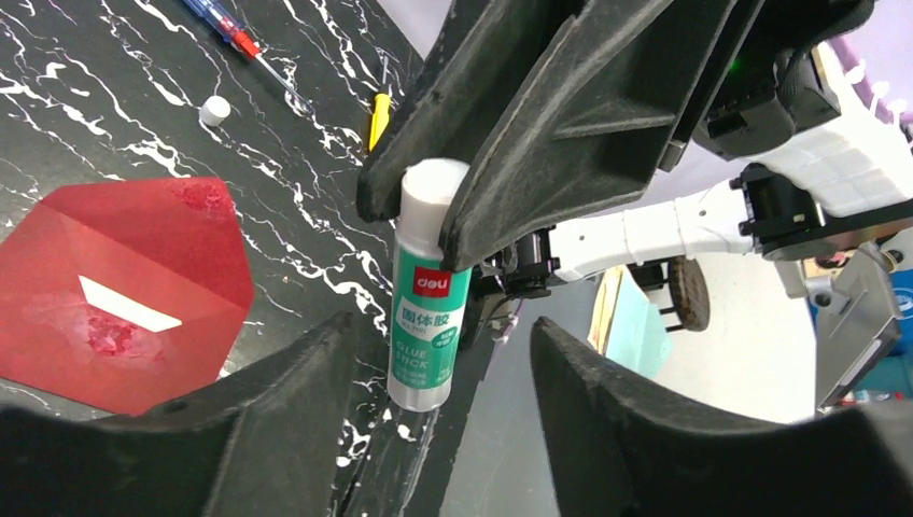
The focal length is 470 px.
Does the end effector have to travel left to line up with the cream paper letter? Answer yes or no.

yes

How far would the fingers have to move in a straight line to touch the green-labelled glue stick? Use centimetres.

~4.6 centimetres

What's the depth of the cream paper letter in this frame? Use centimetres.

~34.2 centimetres

